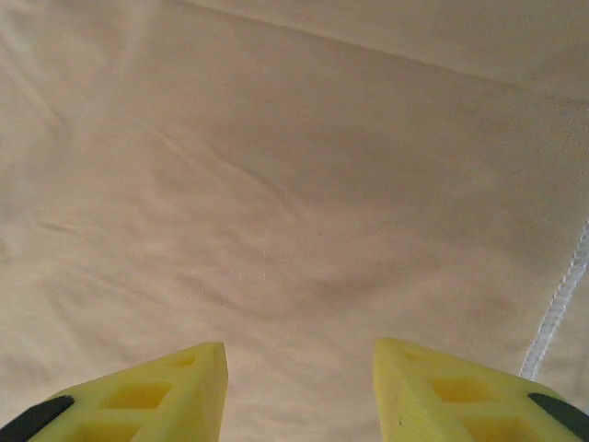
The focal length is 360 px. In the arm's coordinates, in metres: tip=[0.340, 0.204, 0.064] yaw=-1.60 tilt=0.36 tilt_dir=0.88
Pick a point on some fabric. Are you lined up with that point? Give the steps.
Fabric: pixel (293, 181)
Going straight down, the gripper lands at: (334, 285)
Error right in the image ~ -0.015 m
Error up in the image ~ 0.040 m
Image right, in the arm's axes = (cos(yaw), sin(yaw)) = (cos(-1.60), sin(-1.60)) = (-0.029, -1.000)
Image up, in the arm's axes = (-sin(yaw), cos(yaw)) = (1.000, -0.029)
Move = error right * image right + error up * image up = -0.015 * (-0.029, -1.000) + 0.040 * (1.000, -0.029) = (0.040, 0.014) m
Target = tip + move = (0.340, 0.204) + (0.040, 0.014) = (0.380, 0.218) m
Distance to move = sqrt(0.040**2 + 0.014**2) = 0.042 m
Lined up (within 0.02 m)? 0.042 >= 0.02, so no
